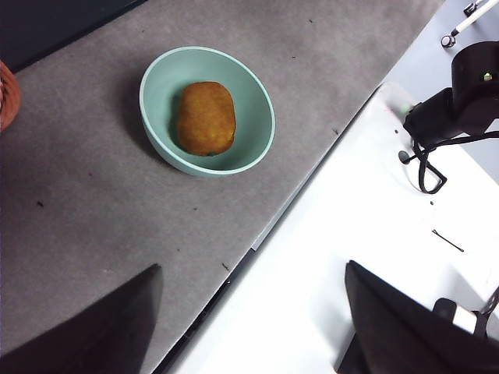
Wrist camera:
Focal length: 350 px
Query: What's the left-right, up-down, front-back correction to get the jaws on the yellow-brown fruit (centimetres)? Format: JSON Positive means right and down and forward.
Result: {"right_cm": -4.4, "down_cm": -2.0, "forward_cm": 20.6}
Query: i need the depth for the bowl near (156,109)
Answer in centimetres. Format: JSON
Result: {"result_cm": 33.0}
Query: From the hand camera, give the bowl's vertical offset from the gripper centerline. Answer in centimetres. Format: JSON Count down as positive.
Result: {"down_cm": -2.3}
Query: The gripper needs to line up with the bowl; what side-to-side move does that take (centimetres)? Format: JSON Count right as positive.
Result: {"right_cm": -9.3}
